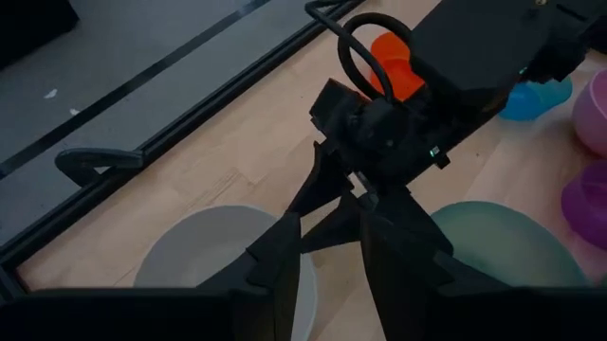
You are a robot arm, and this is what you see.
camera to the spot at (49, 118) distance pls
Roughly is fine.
Approx. 135cm.
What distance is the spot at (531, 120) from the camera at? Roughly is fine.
Approx. 47cm.
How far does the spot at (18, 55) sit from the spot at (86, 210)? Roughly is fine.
Approx. 173cm.
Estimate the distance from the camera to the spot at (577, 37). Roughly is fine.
Approx. 19cm.
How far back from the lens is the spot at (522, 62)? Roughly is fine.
Approx. 15cm.
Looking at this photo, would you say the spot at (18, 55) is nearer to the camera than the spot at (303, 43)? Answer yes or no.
No.
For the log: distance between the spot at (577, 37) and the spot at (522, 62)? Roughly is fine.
Approx. 7cm.
